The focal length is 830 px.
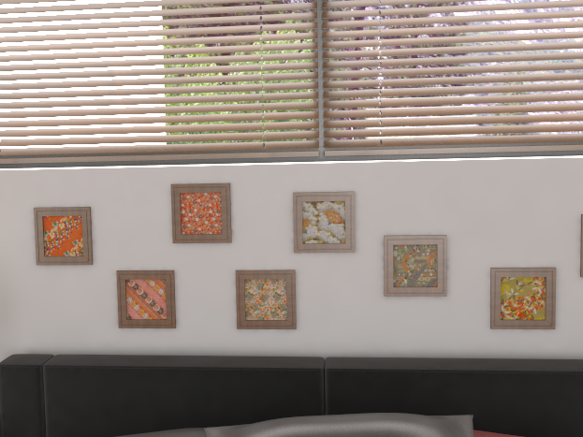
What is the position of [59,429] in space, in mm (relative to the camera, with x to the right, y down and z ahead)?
(-764, 697, 2681)

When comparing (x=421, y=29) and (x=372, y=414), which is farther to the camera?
(x=421, y=29)

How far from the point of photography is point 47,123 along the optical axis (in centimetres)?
306

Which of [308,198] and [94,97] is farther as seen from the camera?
[94,97]

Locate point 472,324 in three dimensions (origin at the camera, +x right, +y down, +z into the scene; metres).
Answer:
(0.59, 0.34, 2.76)

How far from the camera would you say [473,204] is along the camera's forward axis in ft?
8.92

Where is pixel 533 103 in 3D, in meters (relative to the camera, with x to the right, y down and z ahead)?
(0.85, -0.41, 3.01)

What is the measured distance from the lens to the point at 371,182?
273 cm

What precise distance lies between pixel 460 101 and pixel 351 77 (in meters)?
0.39

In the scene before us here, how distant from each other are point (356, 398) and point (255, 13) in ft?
4.65

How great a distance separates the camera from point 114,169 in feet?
9.11

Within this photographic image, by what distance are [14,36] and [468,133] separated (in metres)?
1.72

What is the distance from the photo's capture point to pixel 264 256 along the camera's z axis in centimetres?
277

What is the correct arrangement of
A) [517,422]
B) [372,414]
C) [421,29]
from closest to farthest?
1. [372,414]
2. [517,422]
3. [421,29]

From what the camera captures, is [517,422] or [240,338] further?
[240,338]

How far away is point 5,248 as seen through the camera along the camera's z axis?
2.83 meters

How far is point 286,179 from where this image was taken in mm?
2747

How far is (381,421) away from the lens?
217 cm

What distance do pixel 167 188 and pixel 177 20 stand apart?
66cm

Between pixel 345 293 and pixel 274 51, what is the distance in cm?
93

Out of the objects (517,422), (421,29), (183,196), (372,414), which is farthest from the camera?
(421,29)

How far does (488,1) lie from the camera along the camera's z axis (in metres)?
2.99

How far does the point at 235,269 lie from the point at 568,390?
1.10 m
